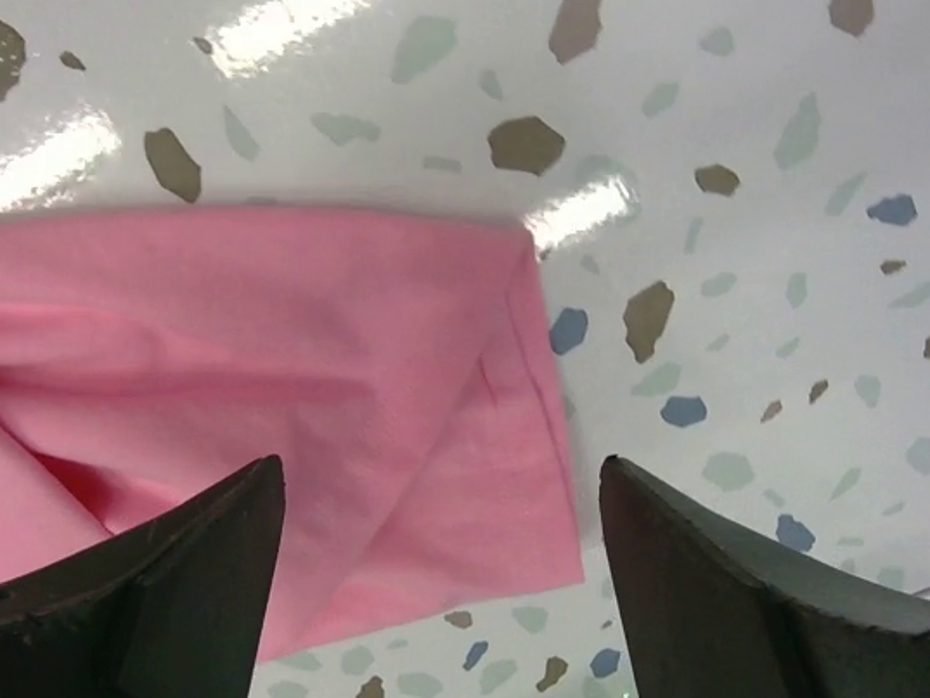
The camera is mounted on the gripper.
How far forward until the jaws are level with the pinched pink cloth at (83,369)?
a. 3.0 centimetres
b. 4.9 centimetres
b
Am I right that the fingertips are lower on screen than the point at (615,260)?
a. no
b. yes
b
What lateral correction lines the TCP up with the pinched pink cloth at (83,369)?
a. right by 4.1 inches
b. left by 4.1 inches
b
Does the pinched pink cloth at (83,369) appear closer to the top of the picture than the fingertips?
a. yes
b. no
a
